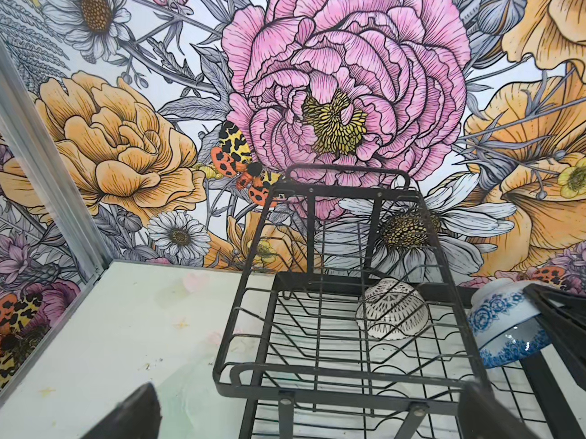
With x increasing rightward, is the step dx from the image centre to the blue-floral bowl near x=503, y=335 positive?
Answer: Yes.
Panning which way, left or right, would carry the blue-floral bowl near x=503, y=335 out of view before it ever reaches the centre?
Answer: Left.
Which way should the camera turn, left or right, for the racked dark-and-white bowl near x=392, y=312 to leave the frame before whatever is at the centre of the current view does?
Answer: Left.
